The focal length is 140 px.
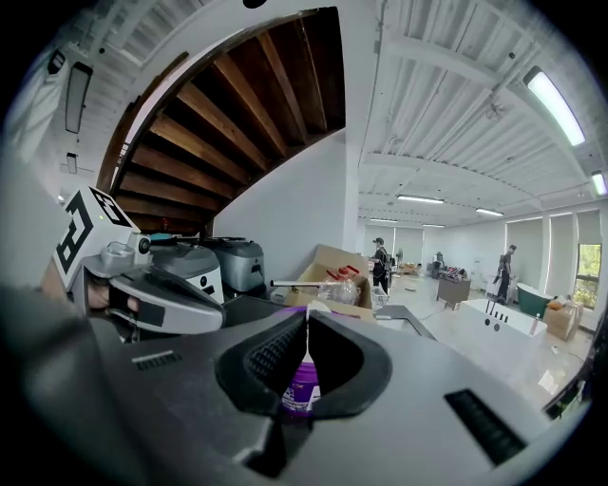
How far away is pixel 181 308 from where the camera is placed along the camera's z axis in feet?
0.281

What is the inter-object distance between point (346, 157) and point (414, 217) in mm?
3787

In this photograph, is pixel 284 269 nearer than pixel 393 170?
Yes

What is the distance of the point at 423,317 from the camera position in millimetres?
2411

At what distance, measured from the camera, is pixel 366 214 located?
4.500 meters

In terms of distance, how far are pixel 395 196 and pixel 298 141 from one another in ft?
10.290

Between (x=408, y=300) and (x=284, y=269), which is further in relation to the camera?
(x=408, y=300)

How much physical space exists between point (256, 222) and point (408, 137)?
89.66 inches

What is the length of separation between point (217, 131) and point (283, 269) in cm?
147.2

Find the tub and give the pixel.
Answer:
[305, 385]

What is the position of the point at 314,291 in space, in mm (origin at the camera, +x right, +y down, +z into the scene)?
(51, 371, 1022)

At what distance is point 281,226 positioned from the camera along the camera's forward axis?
1613 millimetres

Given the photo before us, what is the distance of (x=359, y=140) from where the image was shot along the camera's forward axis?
145.1cm

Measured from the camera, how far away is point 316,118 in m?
1.188

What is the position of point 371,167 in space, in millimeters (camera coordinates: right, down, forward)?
(1184, -1371, 2369)

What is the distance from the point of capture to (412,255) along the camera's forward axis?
176.69 inches

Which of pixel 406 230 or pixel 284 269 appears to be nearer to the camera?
pixel 284 269

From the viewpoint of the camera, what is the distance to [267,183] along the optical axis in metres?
1.600
